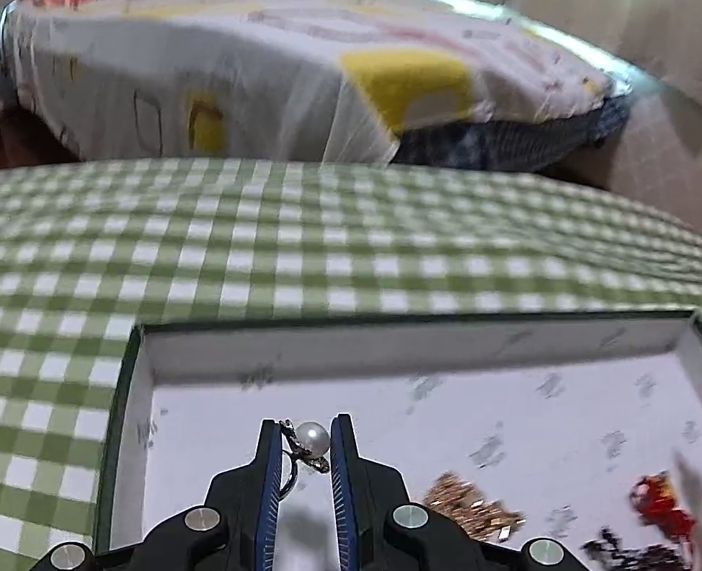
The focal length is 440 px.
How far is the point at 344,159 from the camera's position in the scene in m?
0.417

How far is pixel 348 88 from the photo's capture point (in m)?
0.388

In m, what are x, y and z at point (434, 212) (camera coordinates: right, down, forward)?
(0.067, -0.058, 0.344)

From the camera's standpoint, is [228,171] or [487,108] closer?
[228,171]

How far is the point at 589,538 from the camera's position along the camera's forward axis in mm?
150

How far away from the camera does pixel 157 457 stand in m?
0.153

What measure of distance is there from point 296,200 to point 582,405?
0.753ft

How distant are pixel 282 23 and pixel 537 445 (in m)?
0.581

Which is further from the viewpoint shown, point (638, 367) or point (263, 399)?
point (638, 367)

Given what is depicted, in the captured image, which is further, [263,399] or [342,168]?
[342,168]

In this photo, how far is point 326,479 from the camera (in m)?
0.159

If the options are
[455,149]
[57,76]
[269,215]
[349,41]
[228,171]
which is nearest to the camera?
[269,215]

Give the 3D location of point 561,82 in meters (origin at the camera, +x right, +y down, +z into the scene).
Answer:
(0.514, -0.495, 0.904)

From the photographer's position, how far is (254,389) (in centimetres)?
18.5

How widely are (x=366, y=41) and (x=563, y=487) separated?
0.512 meters

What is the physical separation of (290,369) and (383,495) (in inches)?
4.42

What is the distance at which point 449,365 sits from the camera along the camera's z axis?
0.678 feet

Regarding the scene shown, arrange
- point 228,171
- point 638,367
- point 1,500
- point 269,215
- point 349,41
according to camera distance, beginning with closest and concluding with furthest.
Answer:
point 1,500, point 638,367, point 269,215, point 228,171, point 349,41

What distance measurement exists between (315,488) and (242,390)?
54mm

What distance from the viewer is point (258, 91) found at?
457 millimetres

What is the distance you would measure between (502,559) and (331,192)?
29.8cm

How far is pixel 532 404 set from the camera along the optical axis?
20.1 centimetres

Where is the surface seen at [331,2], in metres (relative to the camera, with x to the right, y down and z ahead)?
(-0.027, -0.645, 0.857)
